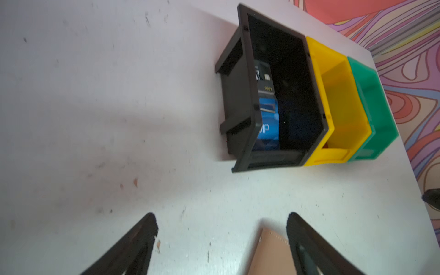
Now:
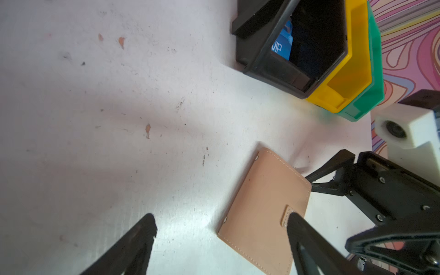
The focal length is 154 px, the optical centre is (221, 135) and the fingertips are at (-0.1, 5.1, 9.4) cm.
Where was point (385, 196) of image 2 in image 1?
out of view
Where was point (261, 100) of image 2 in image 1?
[258, 177]
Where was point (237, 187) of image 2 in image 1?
[245, 274]
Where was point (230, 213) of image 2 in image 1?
out of view
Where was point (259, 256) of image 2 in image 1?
out of view
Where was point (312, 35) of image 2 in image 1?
[297, 102]
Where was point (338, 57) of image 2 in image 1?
[320, 133]
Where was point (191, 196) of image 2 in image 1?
out of view
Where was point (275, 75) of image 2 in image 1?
[263, 164]
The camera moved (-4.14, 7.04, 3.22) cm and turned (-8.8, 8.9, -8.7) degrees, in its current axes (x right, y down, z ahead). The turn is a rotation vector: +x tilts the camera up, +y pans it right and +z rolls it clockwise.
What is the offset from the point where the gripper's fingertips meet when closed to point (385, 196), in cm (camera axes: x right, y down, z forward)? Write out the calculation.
Match in image 1: out of view, so can't triangulate
Depth ≈ 18.0 cm
Right of the camera ≈ 19.3 cm
Down from the camera ≈ 6.7 cm
From the fingertips = (right, down, depth) − fingertips = (19.3, 6.7, 18.0) − (-0.1, 5.1, 9.4) = (19.4, 1.6, 8.6) cm
Between the fingers? no
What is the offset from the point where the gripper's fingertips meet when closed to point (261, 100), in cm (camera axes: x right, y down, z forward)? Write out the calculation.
Match in image 1: (258, 177)
Lens distortion: small, but non-square pixels can throw off triangulation
Depth ≈ 20.3 cm
Right of the camera ≈ 5.3 cm
Down from the camera ≈ -4.3 cm
From the fingertips = (right, down, depth) − fingertips = (5.3, -4.3, 20.3) − (-0.1, 5.1, 9.4) = (5.4, -9.4, 10.9) cm
Between the fingers? no
